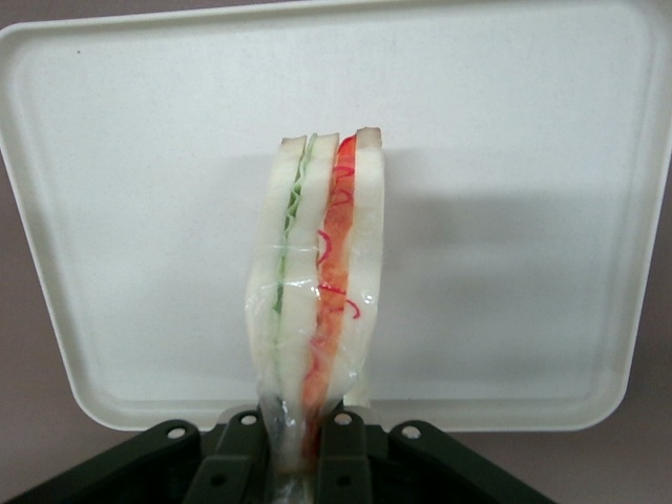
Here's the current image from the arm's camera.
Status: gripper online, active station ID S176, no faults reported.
- Which is closer: the sandwich near <320, 273>, the spot at pixel <393, 62>?
- The sandwich near <320, 273>
- What's the z-distance of the tray near <525, 209> from the camera in inches?
- 9.4 inches
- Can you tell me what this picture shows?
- A black gripper is holding a sandwich in clear plastic wrap over an empty white tray on a brownish-grey surface.
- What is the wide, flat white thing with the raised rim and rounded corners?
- It's a white tray.
- how far between the tray near <525, 209> and the sandwich near <320, 273>
(Unit: inches)
- 6.2 inches
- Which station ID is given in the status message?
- Station S176.
- Between the spot at pixel <147, 124> and the spot at pixel <400, 456>, which is further from where the shot was taken?
- The spot at pixel <147, 124>
